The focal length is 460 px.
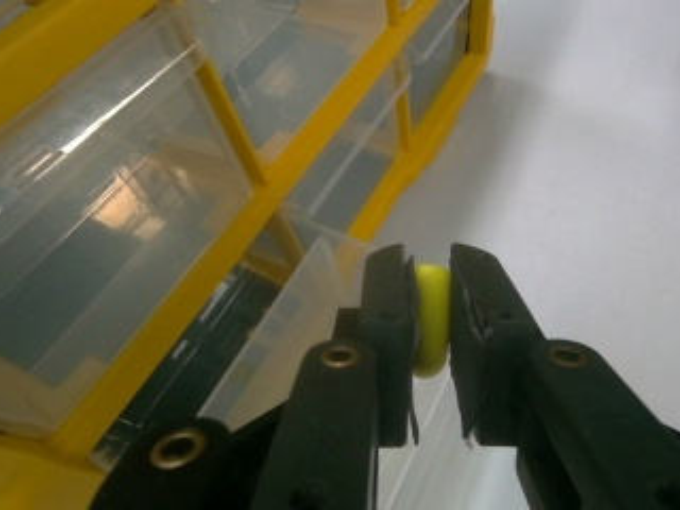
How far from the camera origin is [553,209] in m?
0.305

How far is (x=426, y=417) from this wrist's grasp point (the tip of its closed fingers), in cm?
16.4

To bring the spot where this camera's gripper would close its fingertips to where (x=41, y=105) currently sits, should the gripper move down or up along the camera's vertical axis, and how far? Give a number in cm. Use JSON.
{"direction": "up", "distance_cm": 4.2}

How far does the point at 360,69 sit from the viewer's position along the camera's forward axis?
23.3cm

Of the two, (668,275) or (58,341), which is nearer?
(58,341)

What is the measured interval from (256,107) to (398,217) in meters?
0.157

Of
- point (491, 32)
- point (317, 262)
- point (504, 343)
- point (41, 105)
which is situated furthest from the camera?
point (491, 32)

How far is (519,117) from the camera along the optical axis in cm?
35.4

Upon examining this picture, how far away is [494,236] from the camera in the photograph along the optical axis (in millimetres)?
302

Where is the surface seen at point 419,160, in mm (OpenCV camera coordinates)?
(57, -66, 321)

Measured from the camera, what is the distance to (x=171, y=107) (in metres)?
0.151

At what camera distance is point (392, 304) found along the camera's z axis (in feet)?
0.269

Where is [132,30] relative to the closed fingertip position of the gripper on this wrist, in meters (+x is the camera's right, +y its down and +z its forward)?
(-0.073, -0.065, 0.010)

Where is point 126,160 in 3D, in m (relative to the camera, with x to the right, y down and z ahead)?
(-0.066, -0.029, 0.150)

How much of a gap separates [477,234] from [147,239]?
0.212m

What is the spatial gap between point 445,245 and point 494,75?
17.8 cm

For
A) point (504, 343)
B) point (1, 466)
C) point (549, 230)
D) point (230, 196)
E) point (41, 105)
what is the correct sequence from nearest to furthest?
point (504, 343) < point (41, 105) < point (1, 466) < point (230, 196) < point (549, 230)

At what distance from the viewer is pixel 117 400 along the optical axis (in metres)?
0.169

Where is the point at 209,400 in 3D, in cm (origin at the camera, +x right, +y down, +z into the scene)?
(-4.7, 5.3, 17.4)

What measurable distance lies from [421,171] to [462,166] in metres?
0.031

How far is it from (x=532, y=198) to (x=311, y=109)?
179mm

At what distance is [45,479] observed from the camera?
147 millimetres

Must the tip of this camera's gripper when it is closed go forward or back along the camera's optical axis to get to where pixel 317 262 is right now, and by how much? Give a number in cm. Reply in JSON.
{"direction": "forward", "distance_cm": 9.7}

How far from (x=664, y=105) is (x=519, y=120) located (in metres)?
0.113

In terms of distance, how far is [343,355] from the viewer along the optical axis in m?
0.073

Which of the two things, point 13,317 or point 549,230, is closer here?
point 13,317

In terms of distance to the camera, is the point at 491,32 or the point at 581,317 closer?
the point at 581,317
